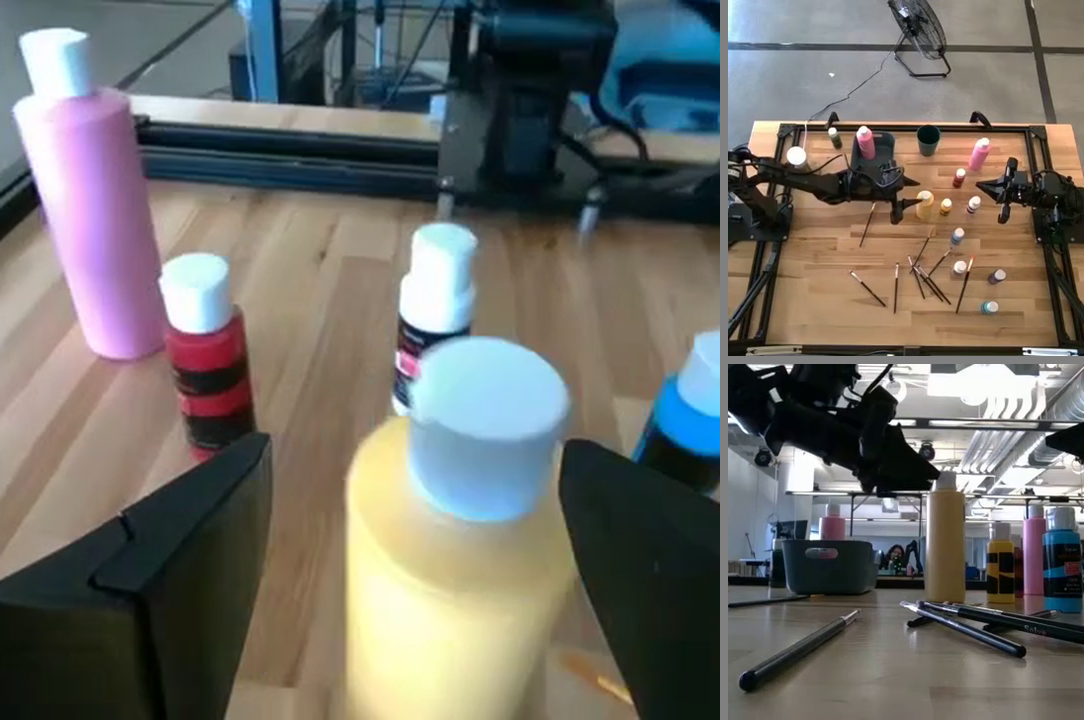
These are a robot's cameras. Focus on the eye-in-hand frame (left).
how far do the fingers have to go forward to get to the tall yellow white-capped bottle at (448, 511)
~5 mm.

